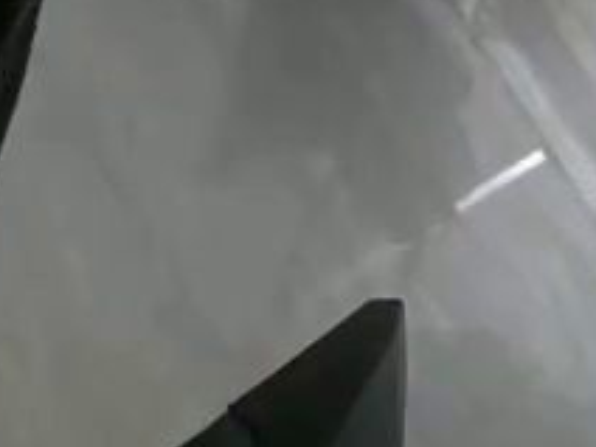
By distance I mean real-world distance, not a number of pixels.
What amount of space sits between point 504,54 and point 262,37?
0.065 meters

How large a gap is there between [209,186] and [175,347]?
4.1 cm

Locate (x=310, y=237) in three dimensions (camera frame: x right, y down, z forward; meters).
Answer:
(0.004, 0.003, 0.237)

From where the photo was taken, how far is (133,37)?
25.4 centimetres

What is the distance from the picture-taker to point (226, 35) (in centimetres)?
25.0

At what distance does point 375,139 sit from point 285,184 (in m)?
0.026

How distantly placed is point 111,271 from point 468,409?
0.097 metres

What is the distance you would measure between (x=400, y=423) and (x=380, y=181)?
14.1 centimetres

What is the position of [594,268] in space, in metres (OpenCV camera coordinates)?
(0.075, 0.012, 0.223)

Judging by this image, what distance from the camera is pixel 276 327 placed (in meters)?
0.234

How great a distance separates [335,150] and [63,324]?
0.081 m

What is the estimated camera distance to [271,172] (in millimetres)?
241

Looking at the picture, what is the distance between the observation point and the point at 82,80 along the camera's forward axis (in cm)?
25.4

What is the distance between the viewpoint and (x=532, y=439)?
0.219m

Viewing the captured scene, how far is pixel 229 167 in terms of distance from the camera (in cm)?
24.3

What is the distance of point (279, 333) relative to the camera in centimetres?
23.4

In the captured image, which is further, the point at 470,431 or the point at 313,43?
the point at 313,43

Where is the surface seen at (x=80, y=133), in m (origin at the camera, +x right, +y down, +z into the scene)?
(-0.056, -0.024, 0.252)

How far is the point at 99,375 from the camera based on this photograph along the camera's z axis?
24.0 centimetres
